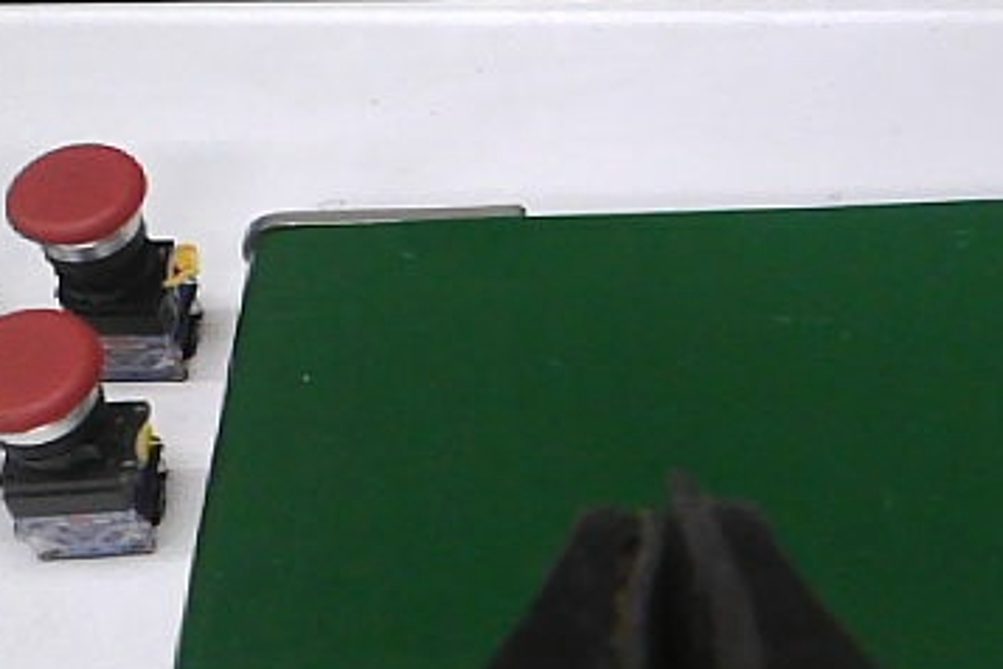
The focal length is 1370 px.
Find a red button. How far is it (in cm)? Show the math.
Location: (77, 195)
Endpoints: (9, 193), (144, 193)
Size in the image = 144 - 9 = 135 px
Physical size: about 3.7 cm
Depth = focal length * physical size / size in the image = 1370 * 3.7 / 135 = 37.5 cm
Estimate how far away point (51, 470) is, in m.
0.369
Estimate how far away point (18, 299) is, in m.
0.461
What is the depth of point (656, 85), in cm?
53.6
